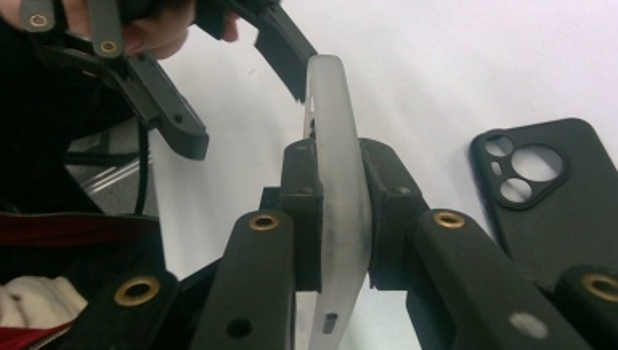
the surface at [2, 244] z-depth: 345 mm.
farthest of the surface at [413, 294] and the surface at [617, 142]: The surface at [617, 142].
3D distance between the surface at [617, 142] and the surface at [413, 294]: 239 mm.
est. distance the surface at [127, 66] to the surface at [422, 281]: 123 mm.
real distance the surface at [416, 60] to the surface at [2, 244]: 440 mm.
farthest of the surface at [474, 313] and the surface at [127, 66]: The surface at [127, 66].
the surface at [422, 281] depth: 74 mm.
